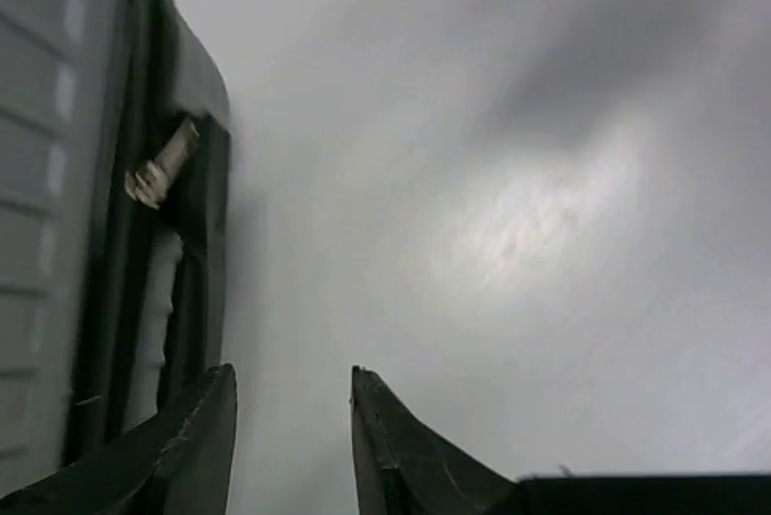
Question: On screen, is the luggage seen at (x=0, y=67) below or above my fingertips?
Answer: Above

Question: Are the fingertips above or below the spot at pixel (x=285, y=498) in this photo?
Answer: Above

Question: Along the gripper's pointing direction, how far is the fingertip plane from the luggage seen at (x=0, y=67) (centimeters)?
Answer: 5.4 centimetres

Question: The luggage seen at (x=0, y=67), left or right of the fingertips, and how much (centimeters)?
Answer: Left: 6.8 centimetres

